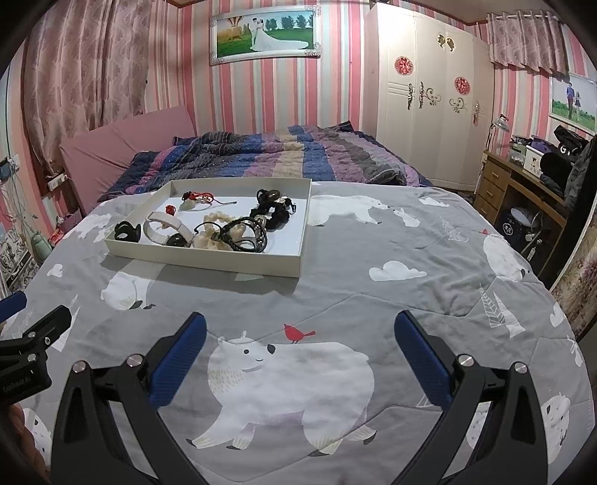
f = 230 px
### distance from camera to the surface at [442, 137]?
201.6 cm

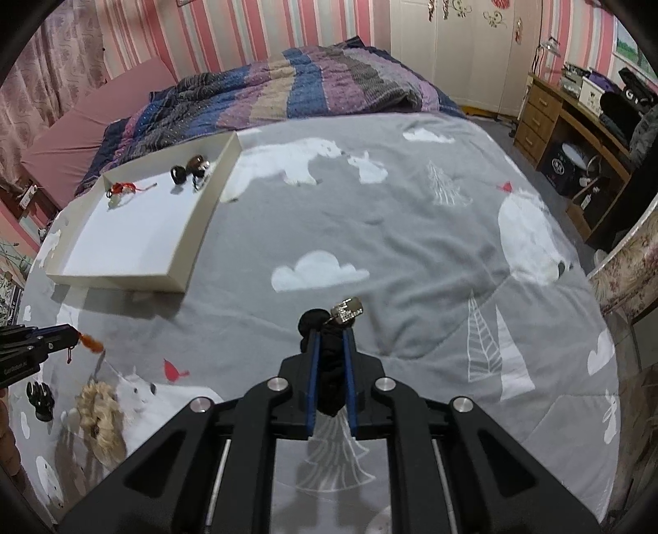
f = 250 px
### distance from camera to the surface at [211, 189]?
25.6 cm

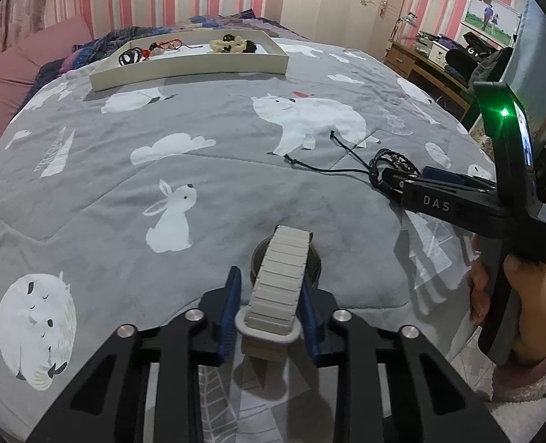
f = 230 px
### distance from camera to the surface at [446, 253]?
16.9 cm

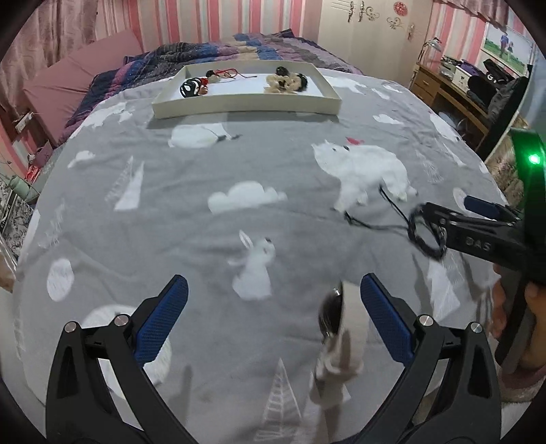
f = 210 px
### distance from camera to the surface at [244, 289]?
17.2 cm

